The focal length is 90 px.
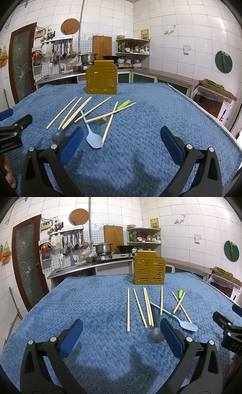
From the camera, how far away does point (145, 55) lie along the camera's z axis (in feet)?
6.084

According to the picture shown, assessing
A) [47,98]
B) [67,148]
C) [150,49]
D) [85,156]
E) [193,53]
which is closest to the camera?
[67,148]

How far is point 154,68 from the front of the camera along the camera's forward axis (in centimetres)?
179.3

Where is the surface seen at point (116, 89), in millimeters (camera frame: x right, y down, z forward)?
(-23, -48, 443)

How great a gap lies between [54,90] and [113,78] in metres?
0.412

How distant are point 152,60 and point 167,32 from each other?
2.336ft

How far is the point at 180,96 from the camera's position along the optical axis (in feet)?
1.534

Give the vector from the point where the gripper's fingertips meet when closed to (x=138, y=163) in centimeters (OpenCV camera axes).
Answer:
(3.0, 8.3, 1.2)

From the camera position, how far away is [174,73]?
142.0 centimetres

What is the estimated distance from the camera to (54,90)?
0.500 metres

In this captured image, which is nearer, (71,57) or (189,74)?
(189,74)

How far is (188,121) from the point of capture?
254 millimetres

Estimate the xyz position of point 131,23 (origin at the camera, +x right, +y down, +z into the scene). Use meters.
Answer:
(0.253, -1.956, 1.797)

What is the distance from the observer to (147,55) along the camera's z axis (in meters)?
1.744

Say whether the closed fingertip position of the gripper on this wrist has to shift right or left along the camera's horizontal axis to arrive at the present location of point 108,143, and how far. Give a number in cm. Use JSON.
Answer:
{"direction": "left", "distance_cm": 2.9}

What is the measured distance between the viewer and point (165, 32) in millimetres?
1300

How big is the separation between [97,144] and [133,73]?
1489mm

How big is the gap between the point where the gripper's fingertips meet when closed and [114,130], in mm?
109

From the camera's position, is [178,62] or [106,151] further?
[178,62]

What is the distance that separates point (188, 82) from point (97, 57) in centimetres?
161.8

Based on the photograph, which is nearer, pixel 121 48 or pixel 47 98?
pixel 47 98

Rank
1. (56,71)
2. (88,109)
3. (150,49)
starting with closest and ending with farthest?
(88,109)
(56,71)
(150,49)

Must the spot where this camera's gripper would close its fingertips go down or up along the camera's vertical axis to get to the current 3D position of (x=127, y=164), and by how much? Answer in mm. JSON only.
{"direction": "down", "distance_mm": 83}

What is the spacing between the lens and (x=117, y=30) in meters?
1.696

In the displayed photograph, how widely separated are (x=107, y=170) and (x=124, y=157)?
45 mm

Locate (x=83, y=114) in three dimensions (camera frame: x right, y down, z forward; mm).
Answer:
(-120, 47, 277)

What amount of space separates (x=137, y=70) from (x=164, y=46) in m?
0.806
